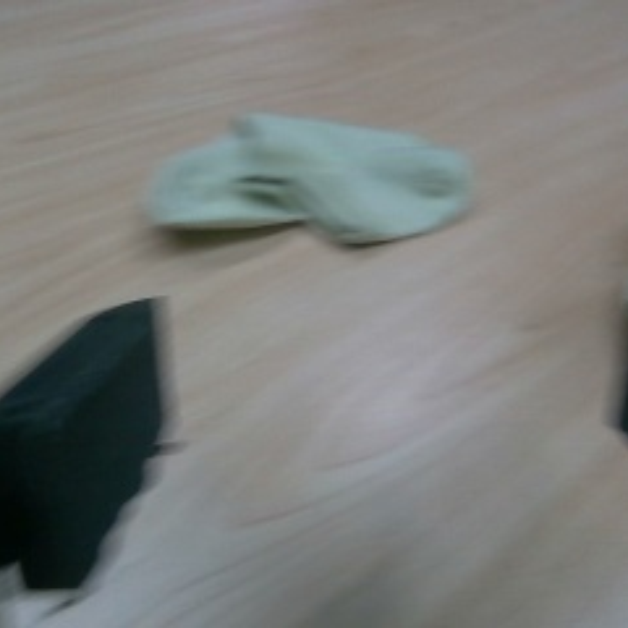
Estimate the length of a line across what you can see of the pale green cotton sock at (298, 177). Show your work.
Physical size ~ 12.7 cm
Endpoints: (166, 166), (468, 193)
Size in pixels = sqrt((468 - 166)**2 + (193 - 166)**2) = 303 px
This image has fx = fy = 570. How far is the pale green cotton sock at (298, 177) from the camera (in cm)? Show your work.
Depth = focal length * physical size / size in pixels = 570 * 12.7 / 303 = 23.9 cm
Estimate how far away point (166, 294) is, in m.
0.207
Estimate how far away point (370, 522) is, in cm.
15.0
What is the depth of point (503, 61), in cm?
36.9
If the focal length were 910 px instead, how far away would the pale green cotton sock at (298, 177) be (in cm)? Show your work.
Depth = focal length * physical size / size in pixels = 910 * 12.7 / 303 = 38.1 cm
